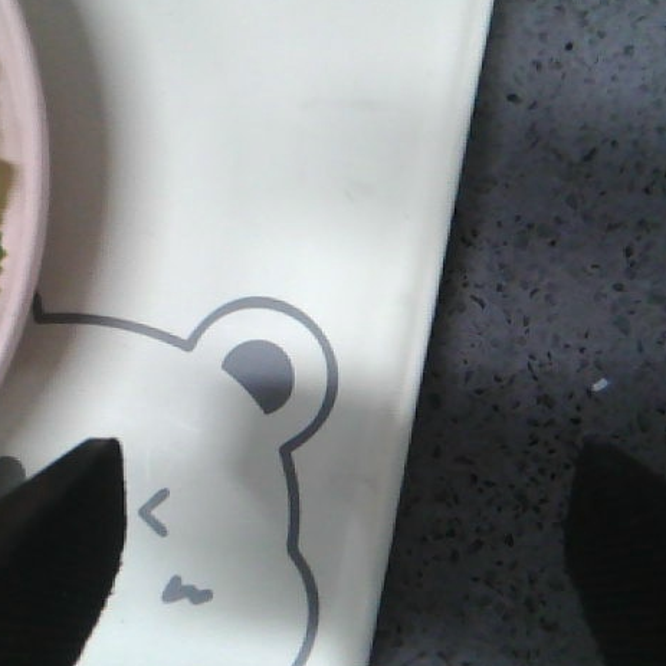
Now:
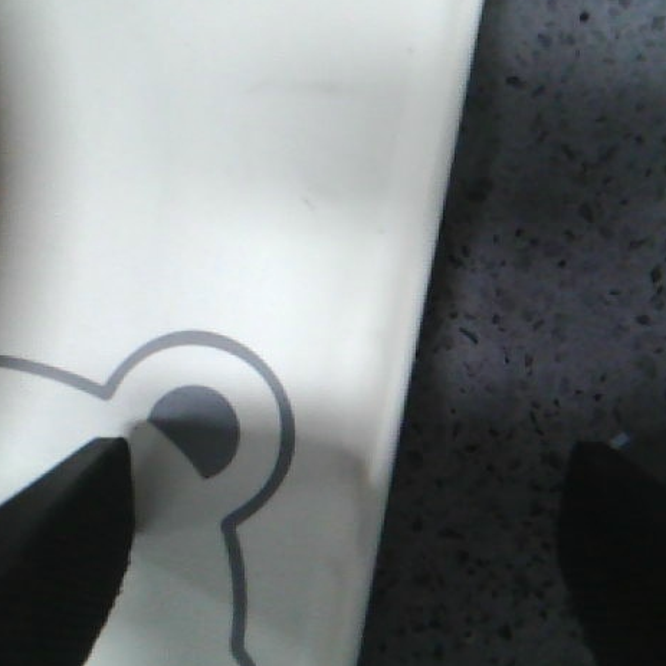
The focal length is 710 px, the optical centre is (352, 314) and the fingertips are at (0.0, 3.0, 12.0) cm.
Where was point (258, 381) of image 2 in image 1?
[308, 336]
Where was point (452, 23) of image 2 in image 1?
[462, 52]
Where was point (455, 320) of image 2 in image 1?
[466, 288]
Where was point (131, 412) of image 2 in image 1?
[208, 361]
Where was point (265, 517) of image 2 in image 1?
[314, 444]
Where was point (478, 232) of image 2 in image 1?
[484, 218]
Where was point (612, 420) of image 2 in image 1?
[594, 369]
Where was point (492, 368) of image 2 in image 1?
[497, 327]
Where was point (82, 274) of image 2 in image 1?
[169, 253]
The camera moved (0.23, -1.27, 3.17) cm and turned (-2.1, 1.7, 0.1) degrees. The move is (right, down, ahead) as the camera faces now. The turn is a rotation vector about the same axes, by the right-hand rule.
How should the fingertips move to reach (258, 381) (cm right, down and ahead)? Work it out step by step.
Match in image 1: (308, 336)
Lens distortion: small
Without the rotation = (308, 336) rotated by (2.1, -1.7, -0.1) degrees = (287, 310)
Disparity in y = 310 − 381 = -71 px
Pixels from centre = 310 − 314 = -4 px
Depth = (focal length × move down − pixels from centre × move ahead) ÷ disparity = (710 × (-1.27) − (-4) × 3.17) ÷ (-71) = (-901.7 − (-12.68)) ÷ (-71) = -889.02 ÷ (-71) = 12.5 cm
Right of the camera = (x − centre x) × depth ÷ focal length = (258 − 352) × 12.5 ÷ 710 = -1.7 cm
Down from the camera = (y − centre y) × depth ÷ focal length = (381 − 314) × 12.5 ÷ 710 = 1.2 cm
Offset = (right, down, depth) − fingertips = (-1.7, 1.2, 12.5) − (0.0, 3.0, 12.0) = (-1.7, -1.8, 0.5) cm
Would the fingertips close on that exact spot? maybe
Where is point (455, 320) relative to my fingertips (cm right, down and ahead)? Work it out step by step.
Match in image 1: (466, 288)
Lens distortion: small
Without the rotation = (466, 288) rotated by (2.1, -1.7, -0.1) degrees = (445, 262)
Disparity in y = 262 − 320 = -58 px
Pixels from centre = 262 − 314 = -52 px
Depth = (focal length × move down − pixels from centre × move ahead) ÷ disparity = (710 × (-1.27) − (-52) × 3.17) ÷ (-58) = (-901.7 − (-164.84)) ÷ (-58) = -736.86 ÷ (-58) = 12.7 cm
Right of the camera = (x − centre x) × depth ÷ focal length = (455 − 352) × 12.7 ÷ 710 = 1.8 cm
Down from the camera = (y − centre y) × depth ÷ focal length = (320 − 314) × 12.7 ÷ 710 = 0.1 cm
Offset = (right, down, depth) − fingertips = (1.8, 0.1, 12.7) − (0.0, 3.0, 12.0) = (1.8, -2.9, 0.7) cm
Would the fingertips close on that exact spot? no
